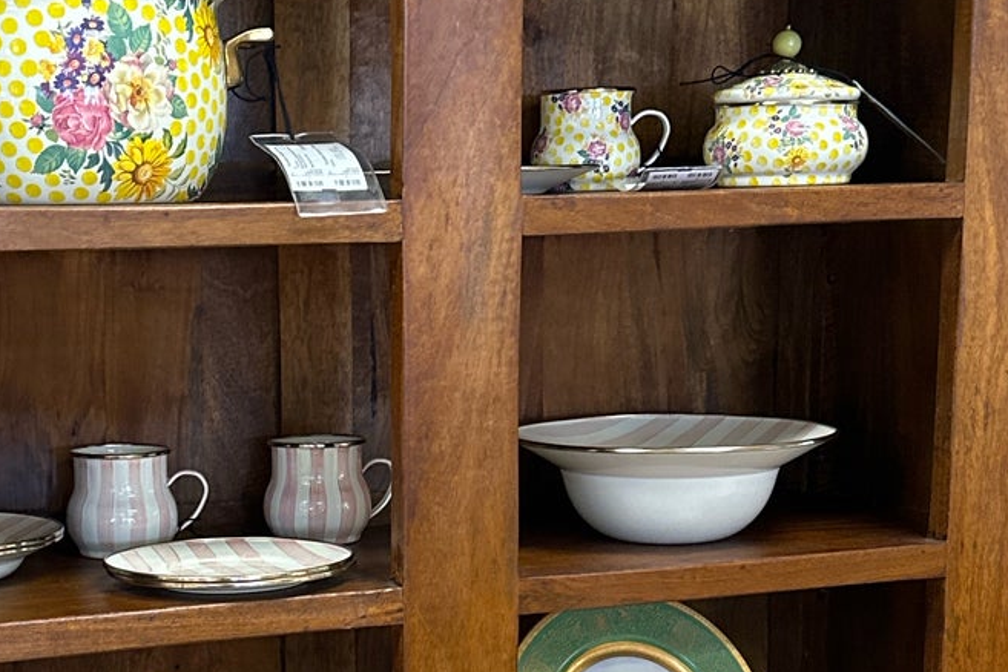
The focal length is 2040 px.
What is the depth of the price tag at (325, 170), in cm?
163.8
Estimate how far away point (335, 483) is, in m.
1.83
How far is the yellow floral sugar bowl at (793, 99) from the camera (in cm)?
181.8
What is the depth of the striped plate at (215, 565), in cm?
168.9
